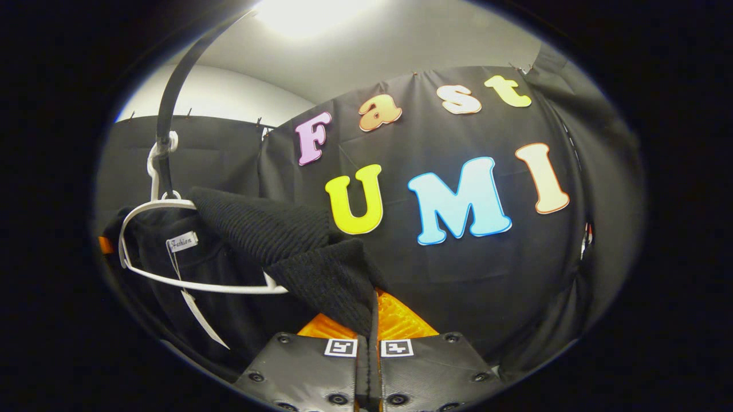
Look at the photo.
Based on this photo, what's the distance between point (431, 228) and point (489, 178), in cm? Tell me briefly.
roughly 27.8 centimetres
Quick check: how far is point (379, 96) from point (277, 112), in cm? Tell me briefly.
The distance is about 218.0 centimetres.
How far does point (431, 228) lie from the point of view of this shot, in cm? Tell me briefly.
The camera is 58.7 centimetres from point (431, 228).
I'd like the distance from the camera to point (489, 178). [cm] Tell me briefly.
That's 49.8 centimetres.
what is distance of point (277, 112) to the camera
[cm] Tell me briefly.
It's roughly 211.5 centimetres from the lens.
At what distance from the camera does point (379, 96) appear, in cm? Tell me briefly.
Point (379, 96) sits about 77.2 centimetres away.
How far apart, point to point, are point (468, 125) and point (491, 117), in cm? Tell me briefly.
Looks like 11.2 centimetres.
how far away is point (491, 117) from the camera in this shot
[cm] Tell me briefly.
Depth: 50.5 centimetres.
